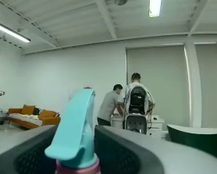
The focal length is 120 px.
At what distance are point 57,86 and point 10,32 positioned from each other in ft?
6.642

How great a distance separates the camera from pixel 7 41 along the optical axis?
306.1cm

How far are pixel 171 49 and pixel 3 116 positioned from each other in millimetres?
5191

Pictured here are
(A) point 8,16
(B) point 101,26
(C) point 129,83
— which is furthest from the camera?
(C) point 129,83

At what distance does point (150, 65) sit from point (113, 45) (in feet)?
3.603

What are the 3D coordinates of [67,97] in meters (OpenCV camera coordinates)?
(-1.168, 0.337, 3.265)

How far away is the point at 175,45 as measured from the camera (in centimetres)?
285.4

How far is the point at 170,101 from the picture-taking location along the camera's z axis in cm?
280.7

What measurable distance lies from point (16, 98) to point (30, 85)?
95.5 cm

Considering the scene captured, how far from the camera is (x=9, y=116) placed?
9.205 feet

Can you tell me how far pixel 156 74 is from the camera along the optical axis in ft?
9.601

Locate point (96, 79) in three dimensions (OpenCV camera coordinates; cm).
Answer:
(-32.0, -20.7, 315.3)

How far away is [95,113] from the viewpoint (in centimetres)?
306.7

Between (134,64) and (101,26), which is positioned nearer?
(101,26)

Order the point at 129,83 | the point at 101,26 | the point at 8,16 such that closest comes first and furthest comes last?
the point at 8,16 → the point at 101,26 → the point at 129,83

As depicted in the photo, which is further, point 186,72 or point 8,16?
point 186,72

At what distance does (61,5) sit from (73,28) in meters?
0.878

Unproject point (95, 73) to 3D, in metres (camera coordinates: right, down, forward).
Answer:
(-0.344, -0.358, 3.175)

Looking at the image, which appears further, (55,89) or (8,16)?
(55,89)

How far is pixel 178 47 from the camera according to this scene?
2837mm

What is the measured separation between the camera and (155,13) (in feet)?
5.712

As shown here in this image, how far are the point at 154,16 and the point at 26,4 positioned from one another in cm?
243.6

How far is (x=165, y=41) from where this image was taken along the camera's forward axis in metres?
2.863
